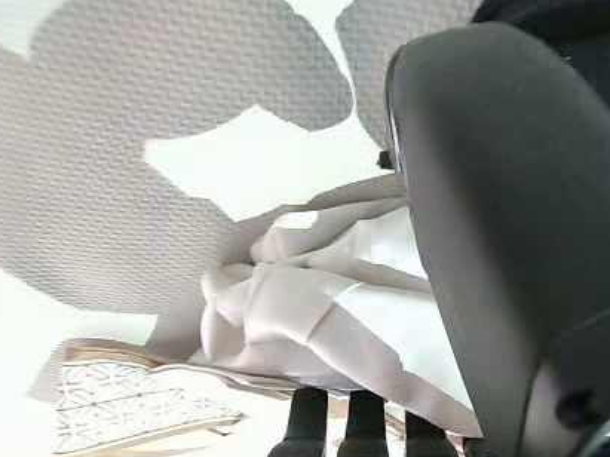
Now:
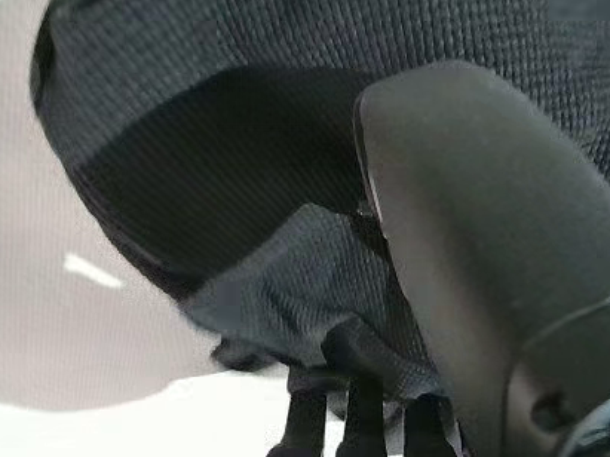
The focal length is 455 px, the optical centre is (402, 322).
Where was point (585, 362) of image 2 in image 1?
on the gripper
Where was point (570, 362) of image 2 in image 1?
on the gripper
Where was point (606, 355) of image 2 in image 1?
on the gripper
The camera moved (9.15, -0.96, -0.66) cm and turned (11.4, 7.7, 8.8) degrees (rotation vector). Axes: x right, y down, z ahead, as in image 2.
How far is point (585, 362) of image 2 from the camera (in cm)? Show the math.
Same point in image 1: it moves with the camera, so can't triangulate
Depth by eye ~ 5.2 cm
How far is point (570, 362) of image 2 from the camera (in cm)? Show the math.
Same point in image 1: it moves with the camera, so can't triangulate
Depth by eye ~ 5.2 cm
